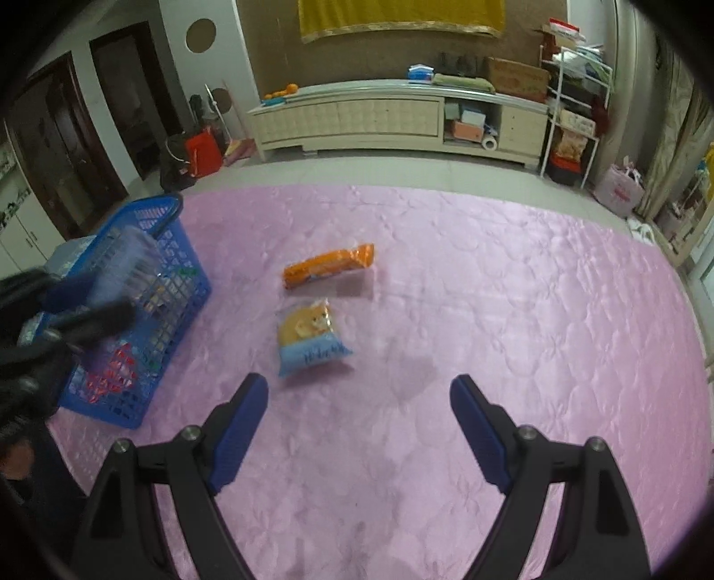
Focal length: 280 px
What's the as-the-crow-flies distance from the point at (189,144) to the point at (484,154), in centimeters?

Around 190.1 centimeters.

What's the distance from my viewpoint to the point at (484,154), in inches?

Around 48.8 inches.

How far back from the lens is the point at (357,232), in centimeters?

Around 34.4 centimeters.

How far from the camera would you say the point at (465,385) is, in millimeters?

Around 101 millimeters.

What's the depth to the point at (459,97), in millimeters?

Around 1015 millimeters.

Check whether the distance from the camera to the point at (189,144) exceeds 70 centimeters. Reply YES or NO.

YES.

